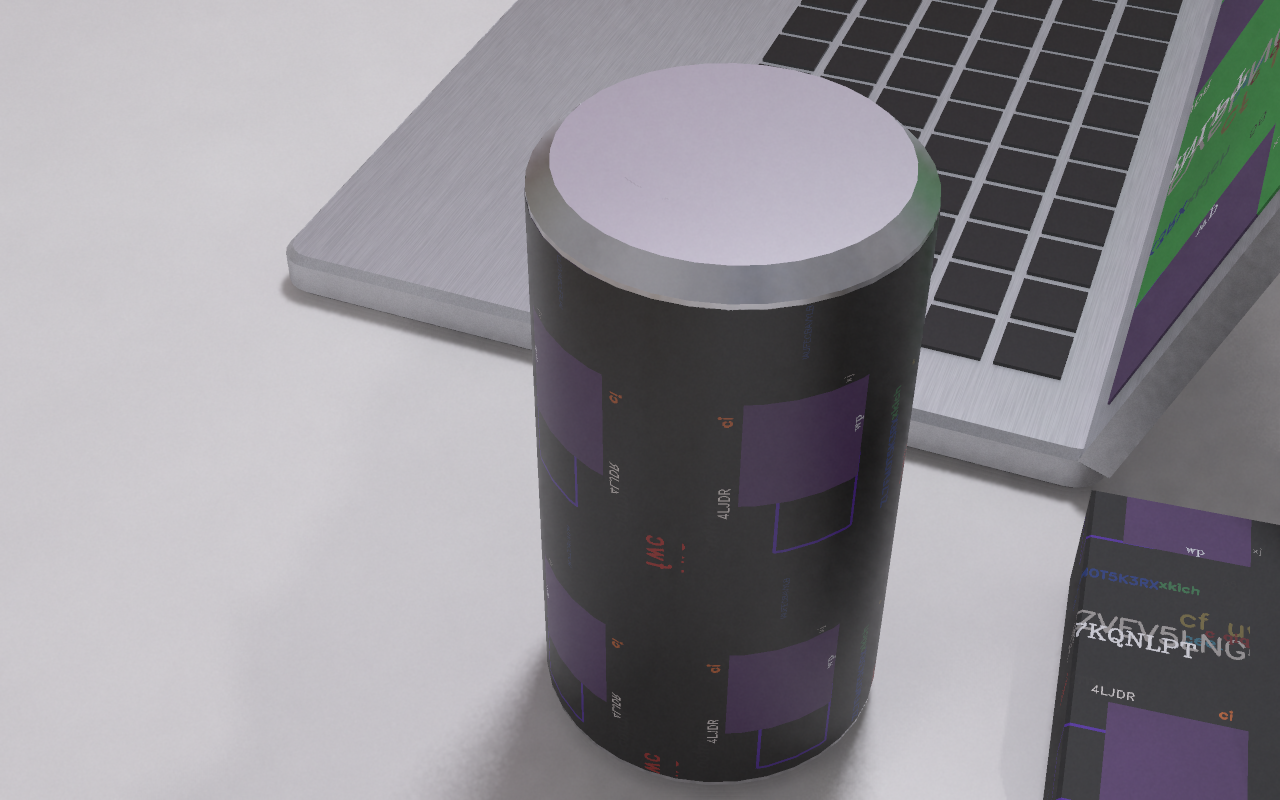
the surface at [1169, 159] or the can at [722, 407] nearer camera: the can at [722, 407]
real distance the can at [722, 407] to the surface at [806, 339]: 0.017 meters
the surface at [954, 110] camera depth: 0.487 meters
